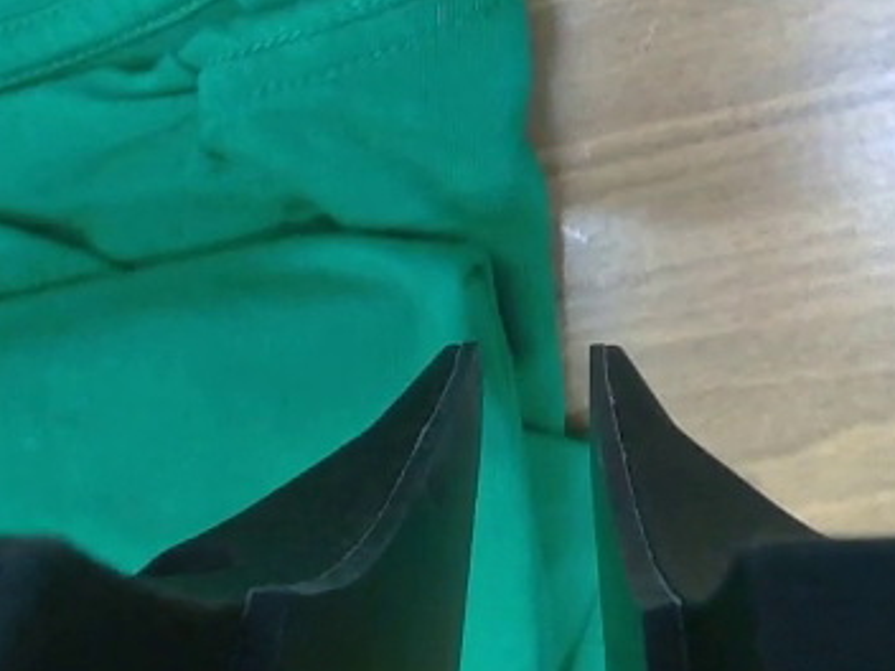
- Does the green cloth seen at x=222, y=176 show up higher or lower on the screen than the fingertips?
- Higher.
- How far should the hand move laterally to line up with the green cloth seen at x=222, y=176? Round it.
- 5 centimetres left.
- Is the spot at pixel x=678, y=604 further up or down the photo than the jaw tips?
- Down.
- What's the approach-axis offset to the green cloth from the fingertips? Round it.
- 4 centimetres.
